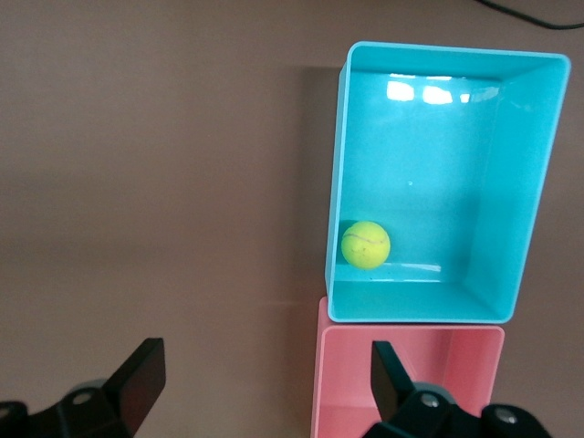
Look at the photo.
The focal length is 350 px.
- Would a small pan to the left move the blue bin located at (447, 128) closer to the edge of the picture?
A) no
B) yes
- B) yes
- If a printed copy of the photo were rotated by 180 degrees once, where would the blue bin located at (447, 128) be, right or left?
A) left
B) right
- A) left
